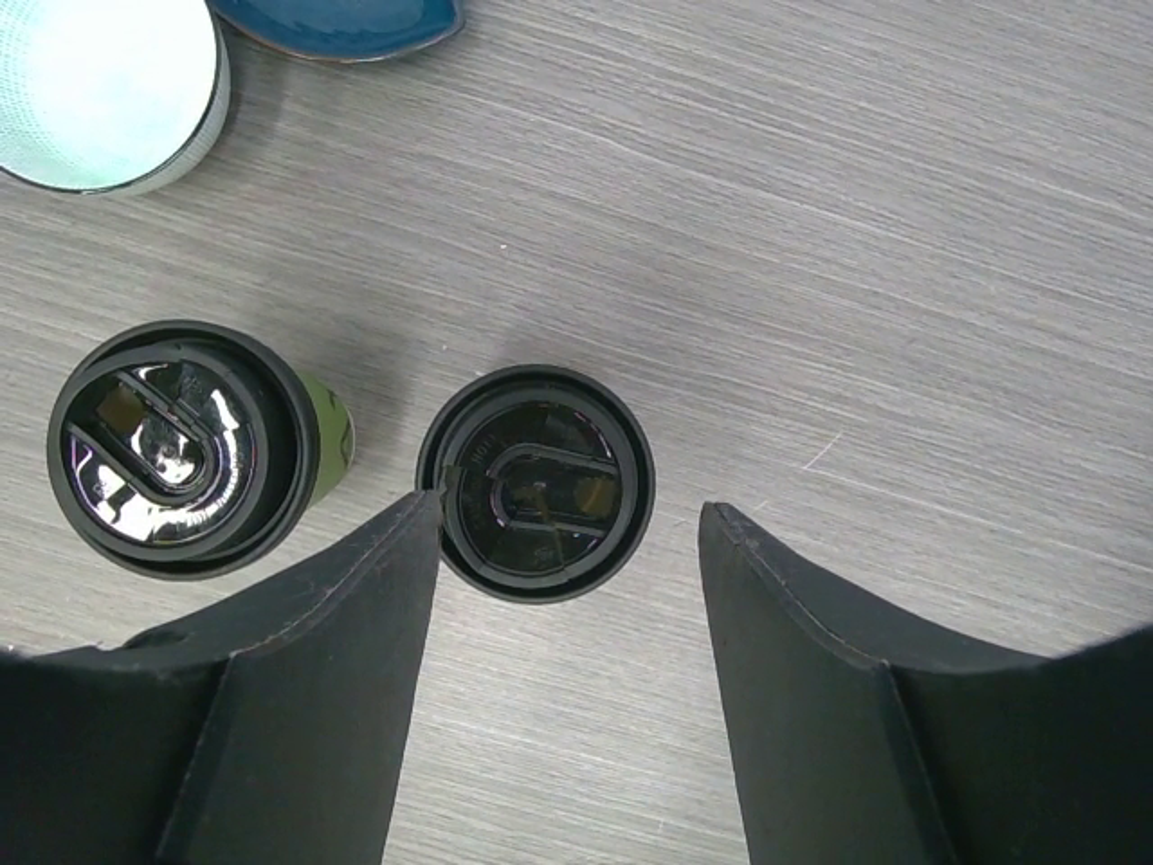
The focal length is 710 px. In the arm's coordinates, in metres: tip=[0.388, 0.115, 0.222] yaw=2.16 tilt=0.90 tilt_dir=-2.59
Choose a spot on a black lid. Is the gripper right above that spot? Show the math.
Black lid: pixel (537, 460)
Where the gripper would land: (557, 488)
Offset right in the picture: about -0.008 m
Offset up in the picture: about 0.010 m
Picture right, in the arm's axes = (cos(yaw), sin(yaw)) = (cos(2.16), sin(2.16)) = (-0.556, 0.831)
Picture up, in the arm's axes = (-sin(yaw), cos(yaw)) = (-0.831, -0.556)
Move = offset right * picture right + offset up * picture up = -0.008 * (-0.556, 0.831) + 0.010 * (-0.831, -0.556) = (-0.004, -0.012) m
Target = tip + move = (0.388, 0.115) + (-0.004, -0.012) = (0.384, 0.103) m
Distance to move = sqrt((-0.004)^2 + (-0.012)^2) = 0.013 m
Lined up (within 0.02 m)? 0.013 < 0.02, so yes
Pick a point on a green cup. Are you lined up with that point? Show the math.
Green cup: pixel (193, 446)
Where the gripper would land: (557, 488)
Offset right in the picture: about -0.120 m
Offset up in the picture: about 0.014 m
Picture right, in the arm's axes = (cos(yaw), sin(yaw)) = (cos(2.16), sin(2.16)) = (-0.556, 0.831)
Picture up, in the arm's axes = (-sin(yaw), cos(yaw)) = (-0.831, -0.556)
Move = offset right * picture right + offset up * picture up = -0.120 * (-0.556, 0.831) + 0.014 * (-0.831, -0.556) = (0.055, -0.108) m
Target = tip + move = (0.388, 0.115) + (0.055, -0.108) = (0.443, 0.007) m
Distance to move = sqrt(0.055^2 + (-0.108)^2) = 0.121 m
Lined up (within 0.02 m)? 0.121 >= 0.02, so no
